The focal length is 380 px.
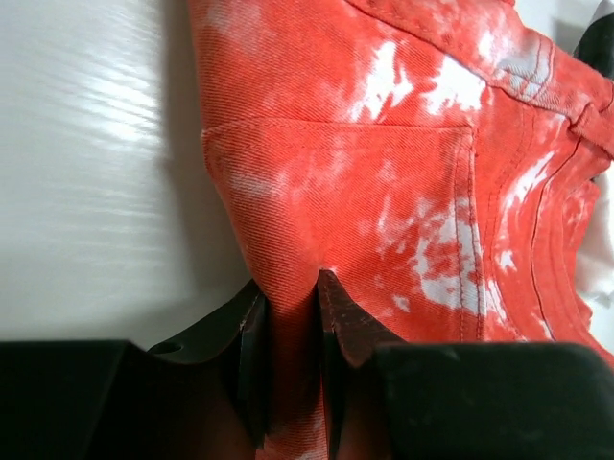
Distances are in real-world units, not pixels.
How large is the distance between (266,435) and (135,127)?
112 millimetres

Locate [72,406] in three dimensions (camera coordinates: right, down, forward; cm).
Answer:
(-2.1, 1.5, 3.3)

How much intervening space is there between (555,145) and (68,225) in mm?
238

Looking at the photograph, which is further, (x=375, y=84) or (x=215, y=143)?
(x=375, y=84)

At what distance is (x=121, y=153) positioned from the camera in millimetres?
126

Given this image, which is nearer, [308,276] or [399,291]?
[308,276]

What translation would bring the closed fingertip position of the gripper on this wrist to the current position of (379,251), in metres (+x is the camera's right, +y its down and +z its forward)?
(0.034, -0.010, 0.002)

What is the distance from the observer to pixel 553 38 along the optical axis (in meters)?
0.283

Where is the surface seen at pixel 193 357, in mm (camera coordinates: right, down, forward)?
(-20, 21, 65)

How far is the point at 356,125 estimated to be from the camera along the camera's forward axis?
141mm

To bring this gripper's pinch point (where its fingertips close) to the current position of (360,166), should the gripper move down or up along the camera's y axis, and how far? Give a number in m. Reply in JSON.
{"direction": "up", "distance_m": 0.043}

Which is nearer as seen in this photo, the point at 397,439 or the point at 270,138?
the point at 397,439

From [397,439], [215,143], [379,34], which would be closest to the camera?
[397,439]

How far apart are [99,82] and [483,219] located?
0.563ft

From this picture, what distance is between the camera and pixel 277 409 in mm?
119

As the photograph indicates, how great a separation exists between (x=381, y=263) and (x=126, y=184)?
0.326 feet

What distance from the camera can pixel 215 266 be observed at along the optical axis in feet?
0.483

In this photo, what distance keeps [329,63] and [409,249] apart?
0.262 feet

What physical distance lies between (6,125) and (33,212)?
2.6 cm

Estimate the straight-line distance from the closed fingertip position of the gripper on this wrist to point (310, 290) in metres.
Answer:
0.026

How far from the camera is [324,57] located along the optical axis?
130 mm

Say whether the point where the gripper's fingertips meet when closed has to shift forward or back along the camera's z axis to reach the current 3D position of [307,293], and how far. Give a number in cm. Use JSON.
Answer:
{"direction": "back", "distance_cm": 2.6}

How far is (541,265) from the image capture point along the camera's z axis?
225 mm

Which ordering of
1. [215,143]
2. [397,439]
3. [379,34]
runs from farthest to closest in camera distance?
[379,34]
[215,143]
[397,439]

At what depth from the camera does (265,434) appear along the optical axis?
119 mm

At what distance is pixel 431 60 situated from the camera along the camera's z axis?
0.157 m

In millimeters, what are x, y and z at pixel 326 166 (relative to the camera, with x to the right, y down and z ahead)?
(6, -25, 133)
